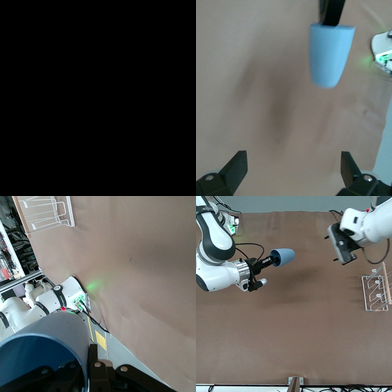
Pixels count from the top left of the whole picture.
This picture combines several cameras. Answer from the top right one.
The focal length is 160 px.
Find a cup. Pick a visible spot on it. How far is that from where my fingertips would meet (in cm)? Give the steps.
Where the fingertips would meet: pixel (294, 161), depth ≈ 16.4 cm
Cup: pixel (329, 53), depth ≈ 25.7 cm
Ahead = object depth - fingertip depth = 25.7 - 16.4 = 9.3 cm
Right of the fingertips ≈ 5.2 cm
Down from the fingertips ≈ -13.8 cm
Straight-line distance = sqrt(ahead^2 + right^2 + down^2) = sqrt(9.3^2 + 5.2^2 + (-13.8)^2) = 17.4 cm
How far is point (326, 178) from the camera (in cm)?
66.4
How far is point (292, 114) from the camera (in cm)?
61.9
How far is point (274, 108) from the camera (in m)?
0.59
